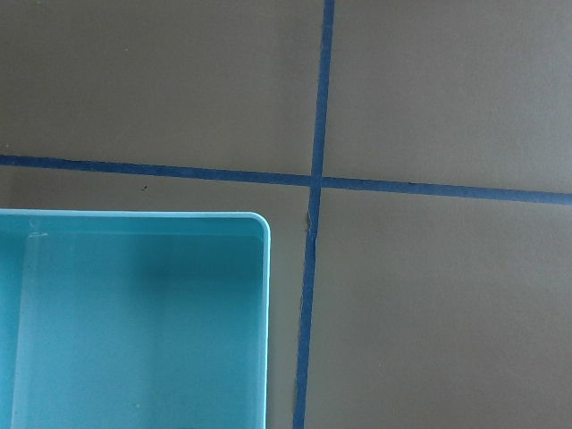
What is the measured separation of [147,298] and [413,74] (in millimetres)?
330

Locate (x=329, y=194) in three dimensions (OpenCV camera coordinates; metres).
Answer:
(0.040, -0.018, 0.390)

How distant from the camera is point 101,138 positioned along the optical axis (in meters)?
0.400

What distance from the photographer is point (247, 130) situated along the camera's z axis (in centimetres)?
39.8

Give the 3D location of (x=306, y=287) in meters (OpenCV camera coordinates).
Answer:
(0.017, 0.068, 0.381)

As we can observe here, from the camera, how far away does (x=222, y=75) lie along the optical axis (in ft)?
1.327

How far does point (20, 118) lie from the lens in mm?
403

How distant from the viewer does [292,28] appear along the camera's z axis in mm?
409

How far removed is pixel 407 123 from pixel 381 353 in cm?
21.6

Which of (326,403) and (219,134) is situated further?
(219,134)

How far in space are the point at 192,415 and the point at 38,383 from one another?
0.143 metres

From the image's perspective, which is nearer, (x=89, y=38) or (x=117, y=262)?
(x=117, y=262)

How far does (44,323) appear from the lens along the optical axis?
0.379m

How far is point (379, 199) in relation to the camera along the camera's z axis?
15.30 inches

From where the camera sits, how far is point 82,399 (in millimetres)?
371

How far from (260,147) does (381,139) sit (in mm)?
116

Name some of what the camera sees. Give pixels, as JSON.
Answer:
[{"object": "bin", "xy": [265, 304]}]
